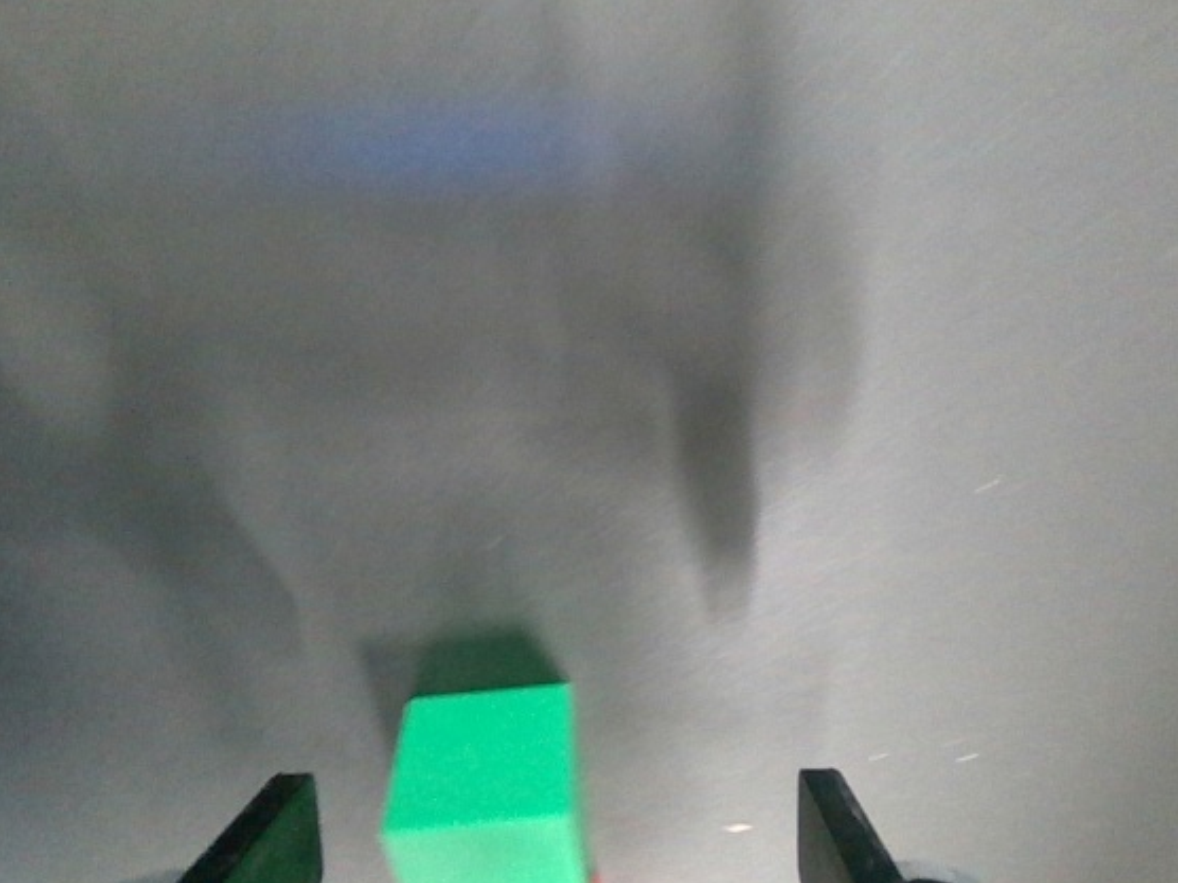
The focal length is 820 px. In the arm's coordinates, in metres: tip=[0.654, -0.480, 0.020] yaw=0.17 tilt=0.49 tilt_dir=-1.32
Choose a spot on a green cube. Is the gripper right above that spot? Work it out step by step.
Green cube: at (486, 814)
Going straight down, the gripper lands at: (561, 825)
Offset right in the image ≈ -0.012 m
Offset up in the image ≈ 0.023 m
Image right, in the arm's axes = (cos(yaw), sin(yaw)) = (cos(0.17), sin(0.17)) = (0.986, 0.169)
Image up, in the arm's axes = (-sin(yaw), cos(yaw)) = (-0.169, 0.986)
Move = offset right × image right + offset up × image up = -0.012 × (0.986, 0.169) + 0.023 × (-0.169, 0.986) = (-0.016, 0.021) m
Goal = tip + move = (0.654, -0.480) + (-0.016, 0.021) = (0.638, -0.459) m
Length of the move = √((-0.016)² + 0.021²) = 0.026 m
Lined up (within 0.02 m)? 0.026 ≥ 0.02, so no
